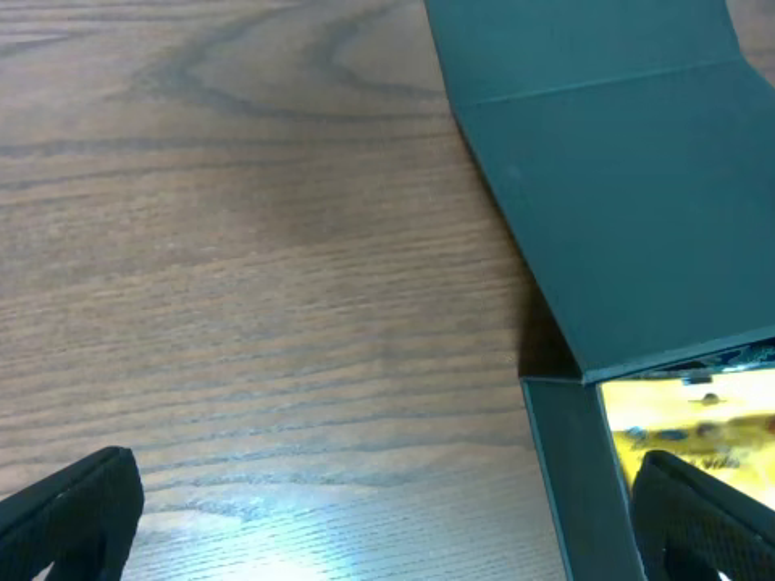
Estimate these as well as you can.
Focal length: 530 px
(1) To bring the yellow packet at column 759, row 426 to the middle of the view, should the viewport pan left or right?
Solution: right
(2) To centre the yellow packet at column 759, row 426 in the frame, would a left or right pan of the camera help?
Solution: right
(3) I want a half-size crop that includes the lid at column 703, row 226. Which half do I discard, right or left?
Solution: left
